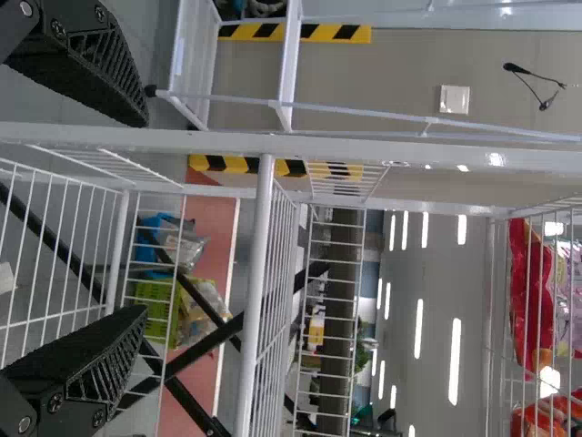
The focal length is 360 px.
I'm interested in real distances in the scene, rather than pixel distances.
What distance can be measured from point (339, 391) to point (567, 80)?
1.658 meters

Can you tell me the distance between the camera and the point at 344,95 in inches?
63.61

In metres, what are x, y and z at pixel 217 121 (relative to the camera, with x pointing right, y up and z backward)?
(-0.345, 0.445, -1.699)

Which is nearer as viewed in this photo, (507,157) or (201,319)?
(507,157)

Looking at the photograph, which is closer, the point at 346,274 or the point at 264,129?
the point at 346,274

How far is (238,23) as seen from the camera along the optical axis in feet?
5.751

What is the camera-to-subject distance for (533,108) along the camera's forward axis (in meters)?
1.476

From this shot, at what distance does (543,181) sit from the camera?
142.4cm

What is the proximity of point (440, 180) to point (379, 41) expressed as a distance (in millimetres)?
702

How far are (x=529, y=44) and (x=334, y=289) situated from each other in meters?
1.617

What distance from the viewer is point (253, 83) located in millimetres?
1697

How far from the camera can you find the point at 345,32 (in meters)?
1.668

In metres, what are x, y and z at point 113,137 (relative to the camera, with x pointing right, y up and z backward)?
(-0.148, 0.065, -0.296)

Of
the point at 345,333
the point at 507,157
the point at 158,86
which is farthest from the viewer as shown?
the point at 158,86

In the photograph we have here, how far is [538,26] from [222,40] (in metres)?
1.426

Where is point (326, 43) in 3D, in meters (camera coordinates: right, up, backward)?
(0.168, 0.808, -1.673)

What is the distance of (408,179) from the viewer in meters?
1.544

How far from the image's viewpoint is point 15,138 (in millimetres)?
307

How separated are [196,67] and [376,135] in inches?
33.41

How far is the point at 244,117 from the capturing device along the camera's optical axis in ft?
5.493

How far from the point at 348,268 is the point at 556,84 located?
153.1cm

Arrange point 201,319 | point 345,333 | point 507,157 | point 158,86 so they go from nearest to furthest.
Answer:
point 507,157
point 345,333
point 201,319
point 158,86

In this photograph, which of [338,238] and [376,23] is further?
[376,23]
